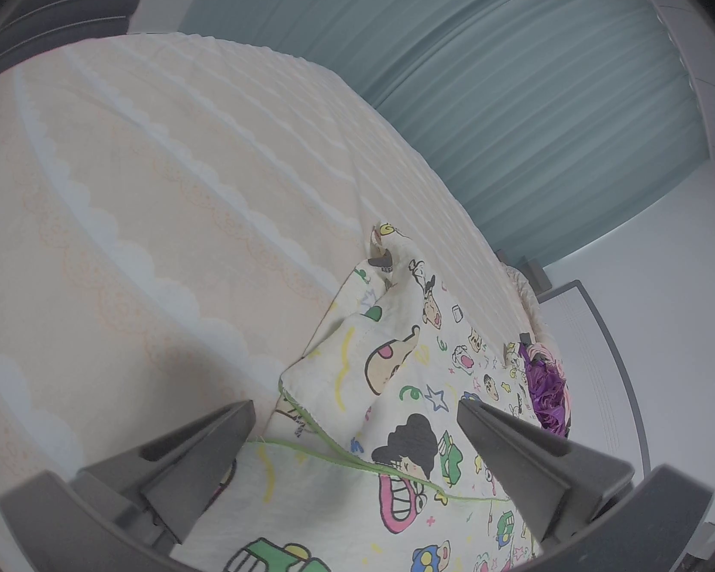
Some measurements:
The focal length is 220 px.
### Okay, the surface at (x=223, y=158) versus the surface at (x=246, y=310): which one's closer to the camera?
(1) the surface at (x=223, y=158) (2) the surface at (x=246, y=310)
2

### Which is the far one, the surface at (x=492, y=316) or the surface at (x=494, y=358)?
(1) the surface at (x=492, y=316) (2) the surface at (x=494, y=358)
1

### Do you think the surface at (x=233, y=316) or the surface at (x=460, y=141) is closer to the camera?
(1) the surface at (x=233, y=316) (2) the surface at (x=460, y=141)
1

### How far does the camera sit from the surface at (x=276, y=330)?
(1) 11.6 cm (2) 8.2 cm (3) 5.7 cm
1

### How far from the surface at (x=246, y=310) is the surface at (x=223, y=158)?
(1) 1.4 cm (2) 3.0 cm (3) 6.2 cm (4) 12.8 cm
4

